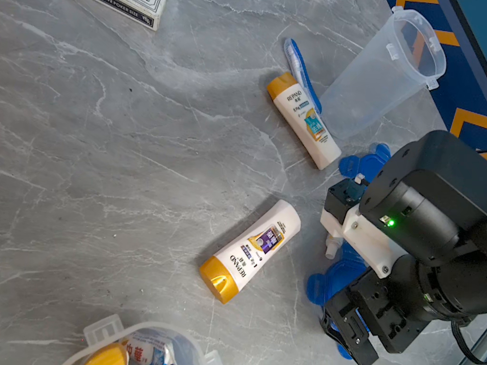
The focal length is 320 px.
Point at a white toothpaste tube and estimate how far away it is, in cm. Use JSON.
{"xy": [237, 262], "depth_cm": 30.8}
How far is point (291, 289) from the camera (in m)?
0.356
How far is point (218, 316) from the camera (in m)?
0.311
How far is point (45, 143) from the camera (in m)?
0.277
